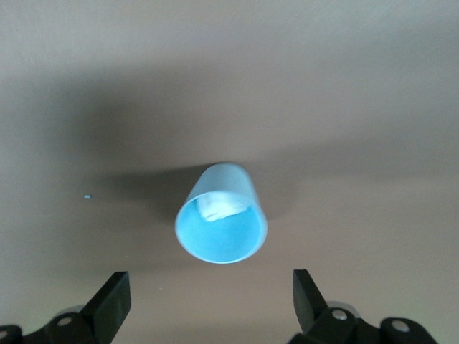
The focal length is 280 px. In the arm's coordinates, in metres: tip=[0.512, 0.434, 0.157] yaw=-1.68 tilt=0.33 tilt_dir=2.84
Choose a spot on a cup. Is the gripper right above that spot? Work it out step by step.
Cup: at (220, 221)
Where the gripper would land: (227, 176)
Offset right in the image ≈ -0.009 m
Offset up in the image ≈ -0.055 m
Image right, in the arm's axes = (cos(yaw), sin(yaw)) = (cos(-1.68), sin(-1.68)) = (-0.109, -0.994)
Image up, in the arm's axes = (-sin(yaw), cos(yaw)) = (0.994, -0.109)
Move = offset right × image right + offset up × image up = -0.009 × (-0.109, -0.994) + (-0.055) × (0.994, -0.109) = (-0.054, 0.015) m
Target = tip + move = (0.512, 0.434) + (-0.054, 0.015) = (0.458, 0.449) m
Length of the move = √((-0.054)² + 0.015²) = 0.056 m
Lined up (within 0.02 m)? 0.056 ≥ 0.02, so no
